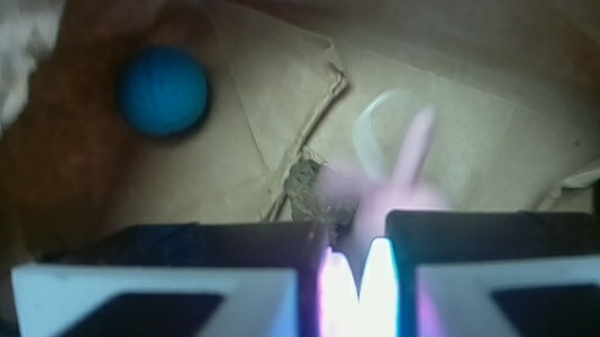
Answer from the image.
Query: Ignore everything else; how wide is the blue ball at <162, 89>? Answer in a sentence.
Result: The blue ball at <162, 89> is approximately 39 millimeters in width.
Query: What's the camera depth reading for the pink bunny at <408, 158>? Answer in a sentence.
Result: The pink bunny at <408, 158> appears at a camera distance of 173 millimeters.
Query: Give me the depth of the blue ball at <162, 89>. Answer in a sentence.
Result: The camera sees the blue ball at <162, 89> at a depth of 156 millimeters.
